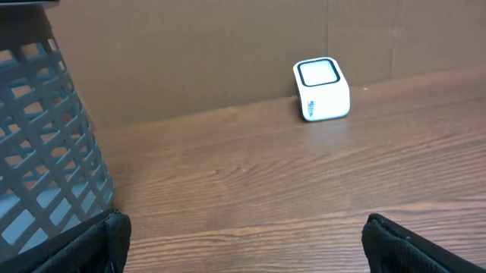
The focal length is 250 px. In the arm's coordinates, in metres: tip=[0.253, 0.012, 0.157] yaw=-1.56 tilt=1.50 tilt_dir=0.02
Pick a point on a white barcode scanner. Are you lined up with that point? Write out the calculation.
White barcode scanner: pixel (323, 87)
Where the gripper would land, going straight down: below the picture
Gap right in the picture ≈ 0.132 m
Gap up in the picture ≈ 0.380 m
Picture right, in the arm's axes = (cos(yaw), sin(yaw)) = (cos(-1.56), sin(-1.56)) = (0.011, -1.000)
Picture up, in the arm's axes = (-sin(yaw), cos(yaw)) = (1.000, 0.011)
Move = gap right × picture right + gap up × picture up = 0.132 × (0.011, -1.000) + 0.380 × (1.000, 0.011) = (0.381, -0.128) m
Target = tip + move = (0.253, 0.012) + (0.381, -0.128) = (0.634, -0.116) m
Length of the move = √(0.381² + (-0.128)²) = 0.402 m
Lined up (within 0.02 m)? 0.402 ≥ 0.02, so no
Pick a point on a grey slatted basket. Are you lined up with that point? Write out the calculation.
Grey slatted basket: pixel (56, 184)
Where the gripper would land, going straight down: below the picture
Gap right in the picture ≈ -0.196 m
Gap up in the picture ≈ 0.119 m
Picture right, in the arm's axes = (cos(yaw), sin(yaw)) = (cos(-1.56), sin(-1.56)) = (0.011, -1.000)
Picture up, in the arm's axes = (-sin(yaw), cos(yaw)) = (1.000, 0.011)
Move = gap right × picture right + gap up × picture up = -0.196 × (0.011, -1.000) + 0.119 × (1.000, 0.011) = (0.117, 0.197) m
Target = tip + move = (0.253, 0.012) + (0.117, 0.197) = (0.370, 0.209) m
Length of the move = √(0.117² + 0.197²) = 0.229 m
Lined up (within 0.02 m)? 0.229 ≥ 0.02, so no
